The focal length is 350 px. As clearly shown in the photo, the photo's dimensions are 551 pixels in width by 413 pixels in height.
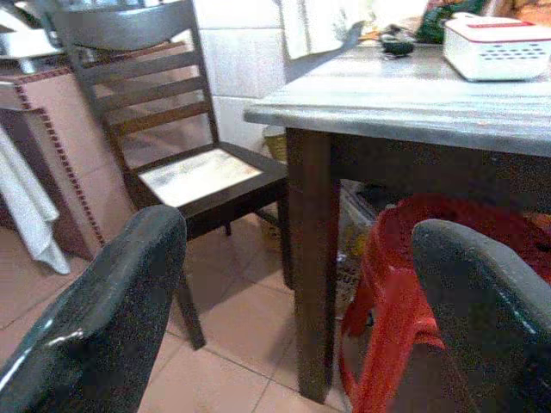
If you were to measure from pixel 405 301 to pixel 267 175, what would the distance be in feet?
1.61

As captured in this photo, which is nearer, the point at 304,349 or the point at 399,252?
the point at 399,252

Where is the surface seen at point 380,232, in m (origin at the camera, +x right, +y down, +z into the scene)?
(0.177, 0.046, 0.609)

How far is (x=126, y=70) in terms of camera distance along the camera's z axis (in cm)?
94.1

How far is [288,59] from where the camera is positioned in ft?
3.56

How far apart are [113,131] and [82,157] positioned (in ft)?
0.42

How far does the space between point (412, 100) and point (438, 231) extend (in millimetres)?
358

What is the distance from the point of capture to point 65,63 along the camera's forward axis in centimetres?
92.1

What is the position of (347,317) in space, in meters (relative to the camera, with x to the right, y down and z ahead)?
(0.172, 0.280, 0.879)

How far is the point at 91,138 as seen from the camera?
0.99 m

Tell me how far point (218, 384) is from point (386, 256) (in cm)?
58.9

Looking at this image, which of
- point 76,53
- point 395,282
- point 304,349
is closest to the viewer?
point 395,282

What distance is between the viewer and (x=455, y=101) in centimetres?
39.1

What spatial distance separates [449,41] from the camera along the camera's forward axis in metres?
0.55

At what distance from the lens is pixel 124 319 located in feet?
0.21

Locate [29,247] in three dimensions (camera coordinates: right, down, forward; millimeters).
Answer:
(-785, 130, 1101)

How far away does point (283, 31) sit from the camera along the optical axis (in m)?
1.05

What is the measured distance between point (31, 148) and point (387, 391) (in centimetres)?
106.6

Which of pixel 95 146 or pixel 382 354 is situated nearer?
pixel 382 354

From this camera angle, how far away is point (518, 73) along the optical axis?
0.44 m

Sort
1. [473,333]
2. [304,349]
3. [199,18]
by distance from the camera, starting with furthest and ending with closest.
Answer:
[199,18], [304,349], [473,333]

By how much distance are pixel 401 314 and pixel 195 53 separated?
88.7 cm

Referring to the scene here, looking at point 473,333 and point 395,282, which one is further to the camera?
point 395,282
